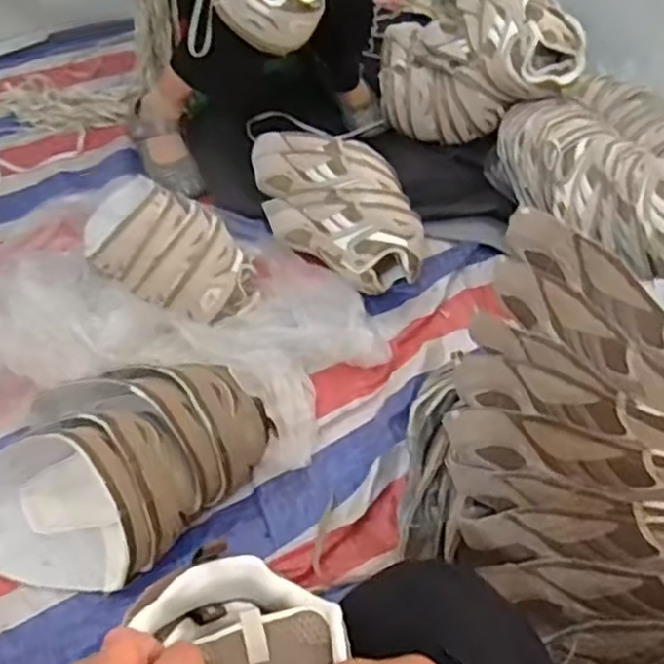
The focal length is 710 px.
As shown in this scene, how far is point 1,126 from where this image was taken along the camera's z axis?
4.182ft

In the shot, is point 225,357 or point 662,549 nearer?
point 662,549

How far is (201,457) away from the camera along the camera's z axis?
2.515 feet

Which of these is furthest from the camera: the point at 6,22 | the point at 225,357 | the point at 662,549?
the point at 6,22

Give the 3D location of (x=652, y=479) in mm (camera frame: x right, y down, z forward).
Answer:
(254, 116, 566)

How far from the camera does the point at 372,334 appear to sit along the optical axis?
3.240ft

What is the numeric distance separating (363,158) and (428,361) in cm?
31.0

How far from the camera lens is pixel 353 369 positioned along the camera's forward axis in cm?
98.6

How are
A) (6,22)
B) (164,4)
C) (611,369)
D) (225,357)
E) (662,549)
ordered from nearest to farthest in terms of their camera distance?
(662,549), (611,369), (225,357), (164,4), (6,22)

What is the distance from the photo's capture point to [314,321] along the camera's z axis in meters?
0.950

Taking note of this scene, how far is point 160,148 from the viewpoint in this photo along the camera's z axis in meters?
1.186

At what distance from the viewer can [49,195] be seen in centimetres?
116.6

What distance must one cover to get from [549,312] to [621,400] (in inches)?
4.27

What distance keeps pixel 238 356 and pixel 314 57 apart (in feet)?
2.064

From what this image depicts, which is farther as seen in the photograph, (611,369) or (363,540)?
(363,540)

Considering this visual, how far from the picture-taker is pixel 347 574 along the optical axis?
798 mm

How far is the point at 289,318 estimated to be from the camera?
3.100 ft

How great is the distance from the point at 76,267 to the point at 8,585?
44.1 cm

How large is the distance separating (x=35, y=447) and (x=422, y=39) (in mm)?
918

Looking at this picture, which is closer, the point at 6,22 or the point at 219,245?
the point at 219,245

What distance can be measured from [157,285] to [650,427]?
25.13 inches

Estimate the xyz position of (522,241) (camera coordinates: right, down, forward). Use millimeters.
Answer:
(177, -84, 660)

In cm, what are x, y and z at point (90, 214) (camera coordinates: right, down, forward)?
(-38.4, -18.7, 112.0)
